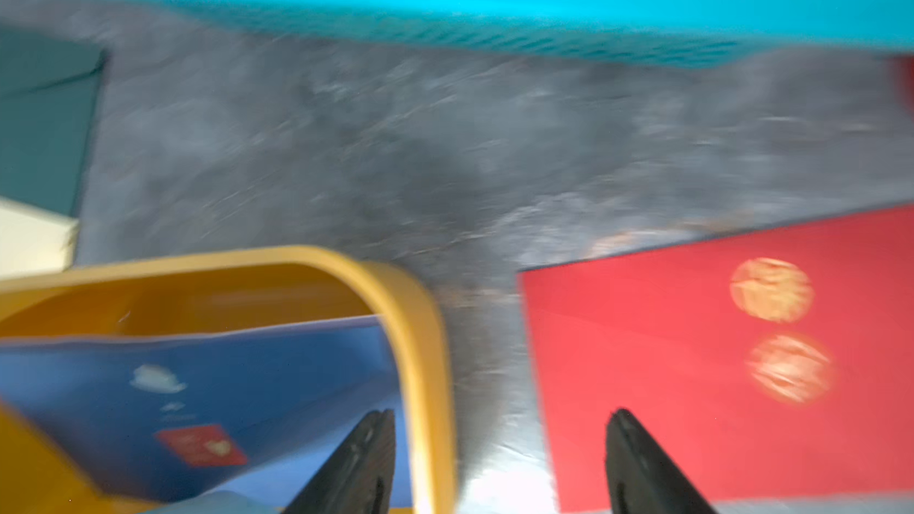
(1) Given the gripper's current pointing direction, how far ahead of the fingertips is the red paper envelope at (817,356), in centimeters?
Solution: 5.9 centimeters
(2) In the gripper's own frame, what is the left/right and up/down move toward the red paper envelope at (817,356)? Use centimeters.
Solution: right: 13.9 centimeters; down: 3.5 centimeters
